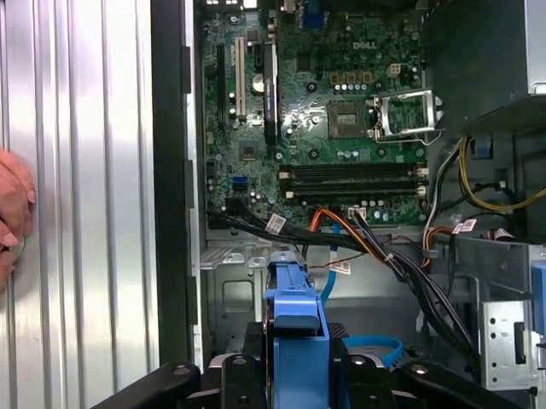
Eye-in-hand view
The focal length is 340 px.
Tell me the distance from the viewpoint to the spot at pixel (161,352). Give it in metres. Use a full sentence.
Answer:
The spot at pixel (161,352) lies at roughly 0.215 m from the camera.
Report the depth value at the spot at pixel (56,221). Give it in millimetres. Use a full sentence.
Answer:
The distance from the camera to the spot at pixel (56,221) is 392 mm.
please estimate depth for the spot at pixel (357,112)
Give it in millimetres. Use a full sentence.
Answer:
The distance between the lens and the spot at pixel (357,112) is 375 mm.
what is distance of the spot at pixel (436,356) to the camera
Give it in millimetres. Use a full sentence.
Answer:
The camera is separated from the spot at pixel (436,356) by 369 mm.
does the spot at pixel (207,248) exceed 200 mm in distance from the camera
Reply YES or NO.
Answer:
YES
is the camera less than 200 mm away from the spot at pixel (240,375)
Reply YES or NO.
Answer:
YES
